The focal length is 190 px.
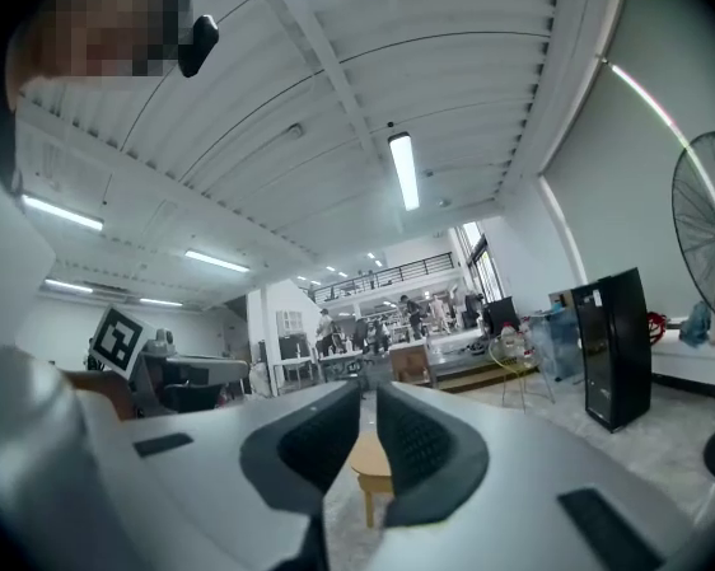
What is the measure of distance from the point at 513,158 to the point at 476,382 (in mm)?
3224

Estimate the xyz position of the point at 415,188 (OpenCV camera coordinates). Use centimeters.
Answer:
(66.1, -112.3, 201.9)

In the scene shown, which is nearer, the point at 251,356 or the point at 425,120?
the point at 425,120

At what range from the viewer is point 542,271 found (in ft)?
7.246

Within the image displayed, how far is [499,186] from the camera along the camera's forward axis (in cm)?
256.8

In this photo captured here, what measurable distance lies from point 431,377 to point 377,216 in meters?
2.857

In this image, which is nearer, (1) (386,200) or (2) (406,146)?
(2) (406,146)

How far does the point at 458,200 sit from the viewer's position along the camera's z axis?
2922mm

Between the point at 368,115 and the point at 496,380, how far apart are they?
11.434ft

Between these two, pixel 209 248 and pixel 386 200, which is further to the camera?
pixel 209 248

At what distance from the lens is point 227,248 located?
120.22 inches

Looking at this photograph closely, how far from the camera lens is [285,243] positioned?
129.26 inches

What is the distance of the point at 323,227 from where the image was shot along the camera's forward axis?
123.80 inches

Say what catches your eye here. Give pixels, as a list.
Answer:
- bench (369, 466)

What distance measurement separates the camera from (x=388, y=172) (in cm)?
214.4

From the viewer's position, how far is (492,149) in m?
1.805

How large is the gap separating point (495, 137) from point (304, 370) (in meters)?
5.230

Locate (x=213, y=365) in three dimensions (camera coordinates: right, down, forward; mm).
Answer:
(-175, 96, 192)
